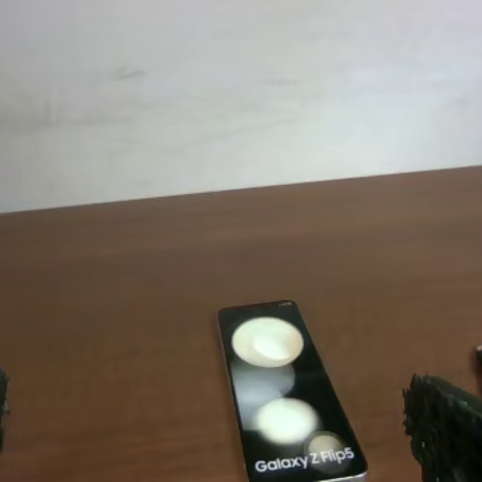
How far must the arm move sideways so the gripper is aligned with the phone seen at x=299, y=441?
Roughly 5.4 cm right for the phone seen at x=299, y=441.

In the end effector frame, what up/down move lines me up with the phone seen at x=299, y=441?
Go 16.0 cm down.

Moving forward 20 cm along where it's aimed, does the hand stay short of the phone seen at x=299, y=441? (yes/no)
No.

